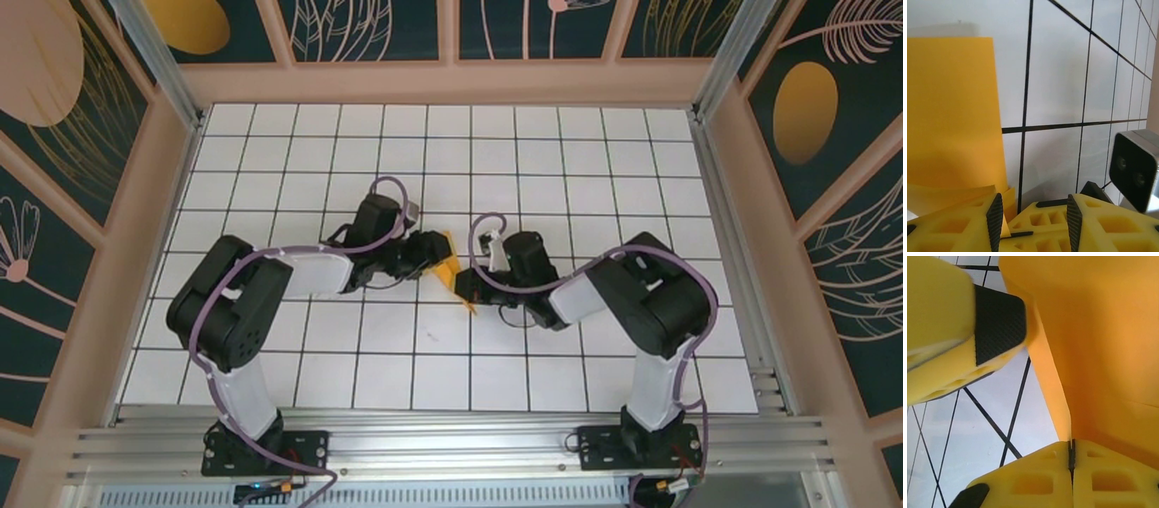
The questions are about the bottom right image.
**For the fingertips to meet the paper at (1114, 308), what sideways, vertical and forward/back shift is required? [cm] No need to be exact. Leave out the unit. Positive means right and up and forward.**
2, 4, 3

